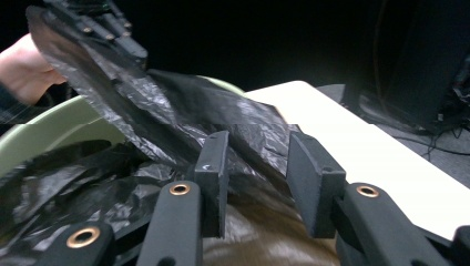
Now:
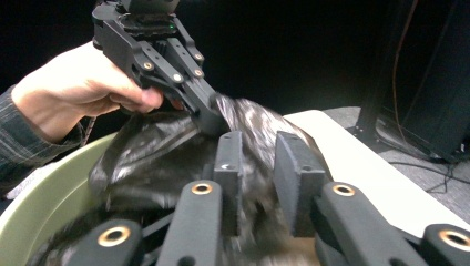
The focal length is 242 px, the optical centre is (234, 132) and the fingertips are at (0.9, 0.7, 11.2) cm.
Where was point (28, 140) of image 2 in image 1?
[7, 105]
